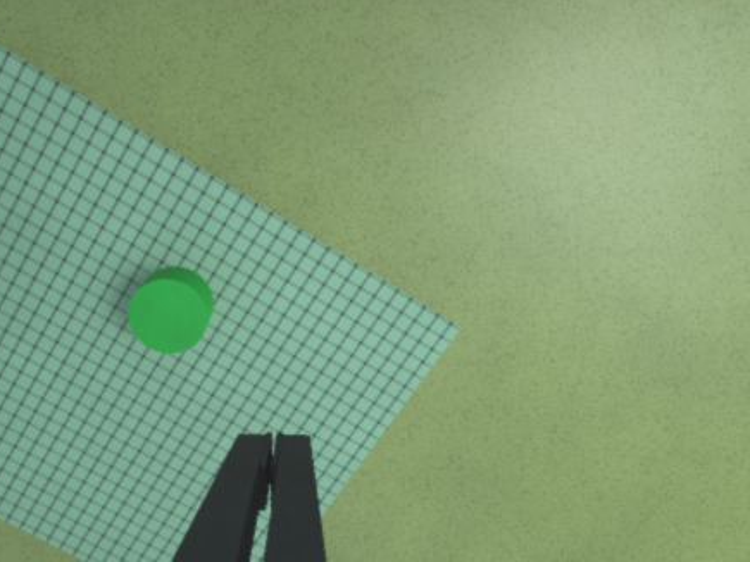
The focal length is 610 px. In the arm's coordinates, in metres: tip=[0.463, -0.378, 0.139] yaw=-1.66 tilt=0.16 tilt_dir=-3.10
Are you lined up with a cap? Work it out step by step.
Cap: pixel (171, 309)
Where the gripper would land: (291, 255)
Error right in the picture ≈ -0.057 m
Error up in the picture ≈ -0.021 m
Picture right, in the arm's axes = (cos(yaw), sin(yaw)) = (cos(-1.66), sin(-1.66)) = (-0.089, -0.996)
Picture up, in the arm's axes = (-sin(yaw), cos(yaw)) = (0.996, -0.089)
Move = error right · picture right + error up · picture up = -0.057 · (-0.089, -0.996) + (-0.021) · (0.996, -0.089) = (-0.016, 0.059) m
Target = tip + move = (0.463, -0.378) + (-0.016, 0.059) = (0.447, -0.319) m
Length of the move = √((-0.016)² + 0.059²) = 0.061 m
Lined up (within 0.02 m)? 0.061 ≥ 0.02, so no
